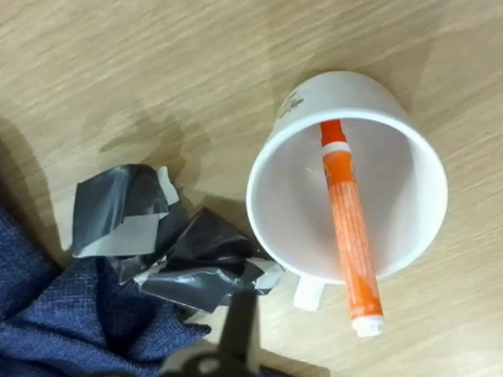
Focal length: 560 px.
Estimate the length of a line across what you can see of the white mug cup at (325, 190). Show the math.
Actual size ≈ 8.8 cm
Edges: (254, 232), (422, 135)
Apparent size = √((422 - 254)² + (232 - 135)²) = 194 px
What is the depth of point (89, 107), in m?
0.32
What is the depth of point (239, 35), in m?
0.30
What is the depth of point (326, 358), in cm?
43.8
